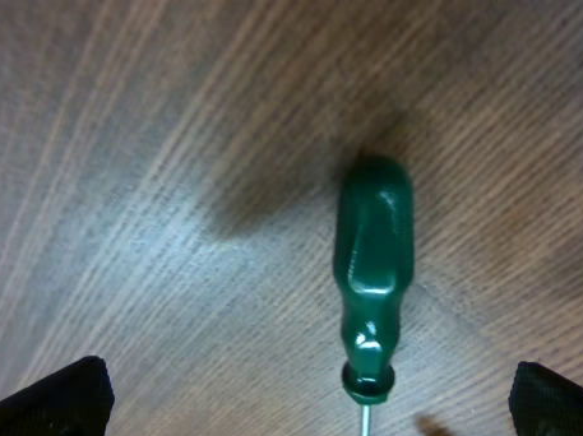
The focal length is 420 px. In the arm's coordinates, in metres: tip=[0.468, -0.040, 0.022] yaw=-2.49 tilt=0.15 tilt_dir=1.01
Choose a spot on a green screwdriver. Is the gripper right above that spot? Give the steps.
Green screwdriver: pixel (374, 217)
Spot straight below the gripper: (325, 293)
Gap right in the image ~ 0.012 m
Gap up in the image ~ 0.035 m
Image right, in the arm's axes = (cos(yaw), sin(yaw)) = (cos(-2.49), sin(-2.49)) = (-0.795, -0.606)
Image up, in the arm's axes = (-sin(yaw), cos(yaw)) = (0.606, -0.795)
Move = gap right * image right + gap up * image up = 0.012 * (-0.795, -0.606) + 0.035 * (0.606, -0.795) = (0.012, -0.035) m
Goal = tip + move = (0.468, -0.040) + (0.012, -0.035) = (0.480, -0.075) m
Length of the move = sqrt(0.012**2 + (-0.035)**2) = 0.037 m
Lined up (within 0.02 m)? 0.037 >= 0.02, so no
